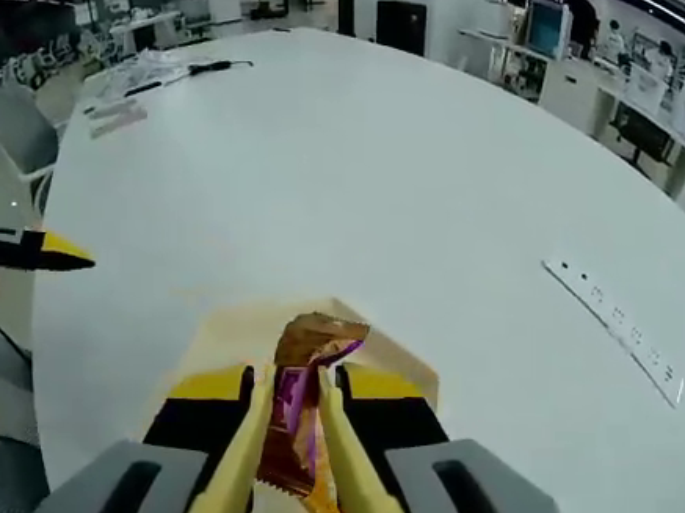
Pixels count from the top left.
[request] Tell me the distance from the viewpoint to the spot at [74, 262].
A) 14 cm
B) 21 cm
C) 47 cm
D) 31 cm
[reply] B
[request] how far past the snack packet at [300, 397] is the spot at [110, 141], depth-wise
A) 184 cm
B) 89 cm
C) 382 cm
D) 43 cm
[reply] D
[request] How far apart are the snack packet at [300, 397] and the spot at [74, 262] in real space, point to point?
A) 35 cm
B) 23 cm
C) 54 cm
[reply] B
